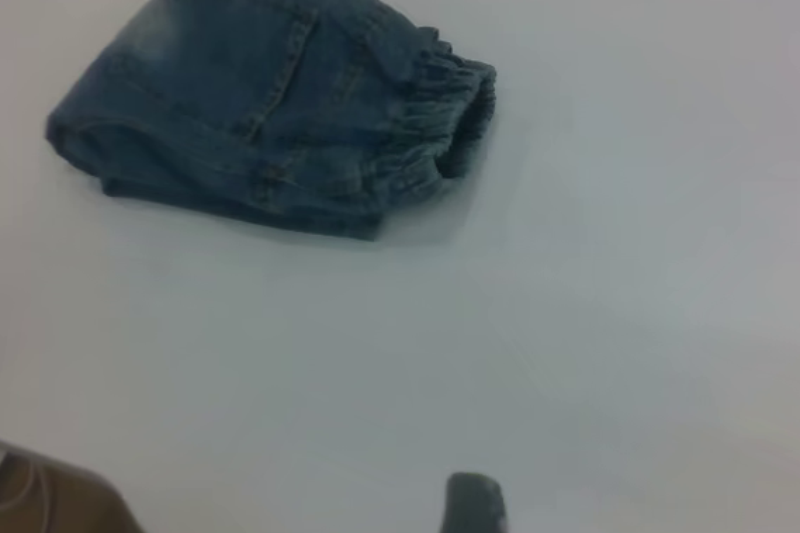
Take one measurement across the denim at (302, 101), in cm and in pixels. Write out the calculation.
Actual span ≈ 27.7 cm
Edges: (95, 61), (483, 136)
Span in pixels = √((483 - 95)² + (136 - 61)²) = 395 px
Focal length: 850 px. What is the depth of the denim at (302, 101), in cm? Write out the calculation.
Depth = focal length · actual span / span in pixels = 850 · 27.7 / 395 = 59.6 cm
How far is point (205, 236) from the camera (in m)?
0.568
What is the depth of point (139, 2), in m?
0.713
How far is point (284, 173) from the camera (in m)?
0.537
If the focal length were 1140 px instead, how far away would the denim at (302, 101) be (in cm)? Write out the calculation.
Depth = focal length · actual span / span in pixels = 1140 · 27.7 / 395 = 79.9 cm
